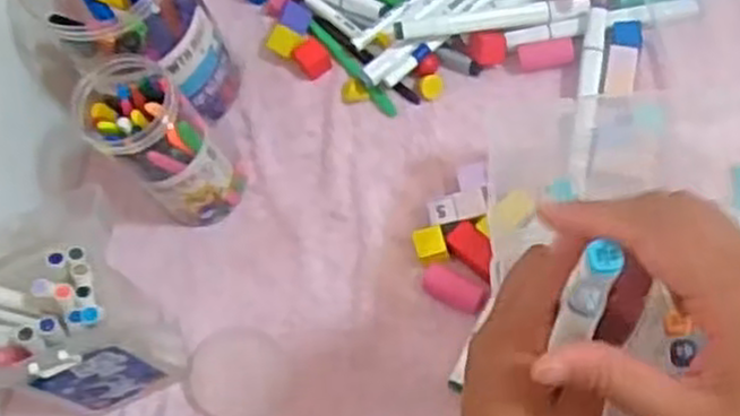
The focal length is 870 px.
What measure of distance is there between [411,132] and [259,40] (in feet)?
0.486

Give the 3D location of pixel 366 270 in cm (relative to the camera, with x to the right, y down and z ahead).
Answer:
(-0.1, 4.4, 60.1)

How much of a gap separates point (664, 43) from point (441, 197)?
20.6 centimetres

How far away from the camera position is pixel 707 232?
0.977 ft

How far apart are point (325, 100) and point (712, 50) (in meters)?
0.290

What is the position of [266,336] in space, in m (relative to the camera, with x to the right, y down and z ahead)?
(-0.068, 0.087, 0.595)

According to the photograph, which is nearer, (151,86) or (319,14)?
(151,86)

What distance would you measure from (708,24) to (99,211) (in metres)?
0.446

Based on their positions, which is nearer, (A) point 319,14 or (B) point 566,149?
(B) point 566,149

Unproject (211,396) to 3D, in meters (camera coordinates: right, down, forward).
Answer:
(-0.103, 0.125, 0.588)

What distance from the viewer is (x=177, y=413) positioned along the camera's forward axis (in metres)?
0.588

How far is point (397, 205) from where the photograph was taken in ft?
2.027

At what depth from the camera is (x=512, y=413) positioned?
1.142ft

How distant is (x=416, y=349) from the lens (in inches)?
22.48

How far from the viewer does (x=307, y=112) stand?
664 millimetres

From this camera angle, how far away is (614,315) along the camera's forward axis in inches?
14.06

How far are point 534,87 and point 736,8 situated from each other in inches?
6.62

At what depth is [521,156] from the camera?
60.8 cm

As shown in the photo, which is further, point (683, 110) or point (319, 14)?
point (319, 14)

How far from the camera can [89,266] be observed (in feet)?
1.657

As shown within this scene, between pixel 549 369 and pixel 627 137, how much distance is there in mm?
324
